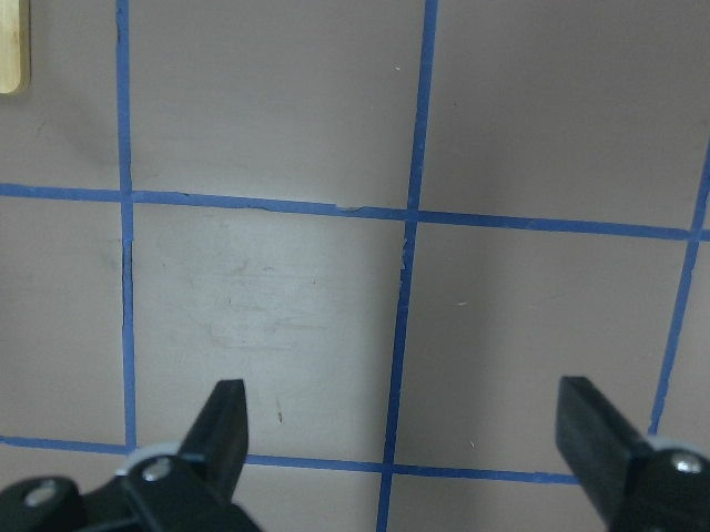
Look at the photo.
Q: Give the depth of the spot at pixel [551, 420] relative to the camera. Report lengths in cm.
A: 47.4cm or so.
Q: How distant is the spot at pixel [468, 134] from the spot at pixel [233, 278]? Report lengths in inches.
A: Straight line: 9.1in.
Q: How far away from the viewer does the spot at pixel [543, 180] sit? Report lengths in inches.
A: Estimated at 16.9in.
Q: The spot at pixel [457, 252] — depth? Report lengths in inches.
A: About 17.4in.
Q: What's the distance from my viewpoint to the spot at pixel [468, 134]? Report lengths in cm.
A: Roughly 42.2cm from the viewpoint.
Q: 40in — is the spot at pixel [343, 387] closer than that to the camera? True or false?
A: true
